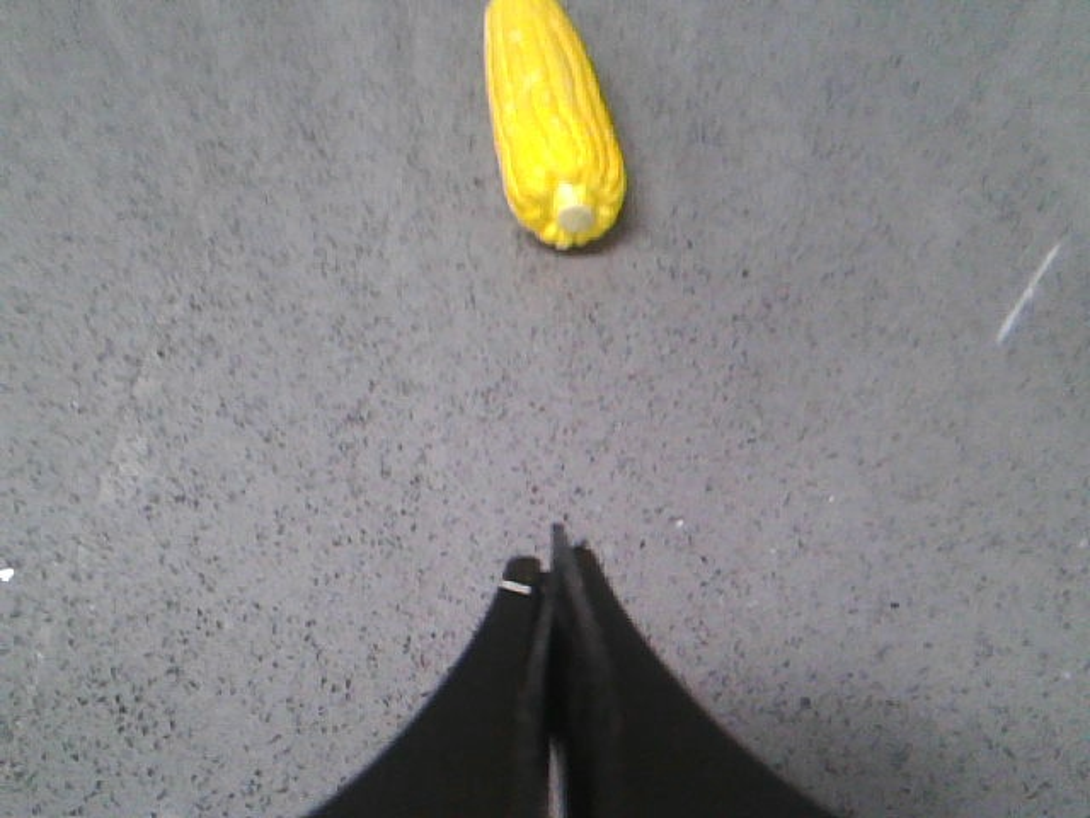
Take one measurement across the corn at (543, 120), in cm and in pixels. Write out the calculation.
Real size ≈ 4.8 cm
Endpoints: (495, 131), (606, 107)
Size in pixels = √((606 - 495)² + (131 - 107)²) = 114 px
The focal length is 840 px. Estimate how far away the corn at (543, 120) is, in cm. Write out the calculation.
Depth = focal length × real size / size in pixels = 840 × 4.8 / 114 = 35.4 cm
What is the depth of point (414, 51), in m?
0.440
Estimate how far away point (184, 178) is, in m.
0.381
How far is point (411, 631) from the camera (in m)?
0.264
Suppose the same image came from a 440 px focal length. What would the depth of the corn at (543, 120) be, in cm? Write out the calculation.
Depth = focal length × real size / size in pixels = 440 × 4.8 / 114 = 18.5 cm
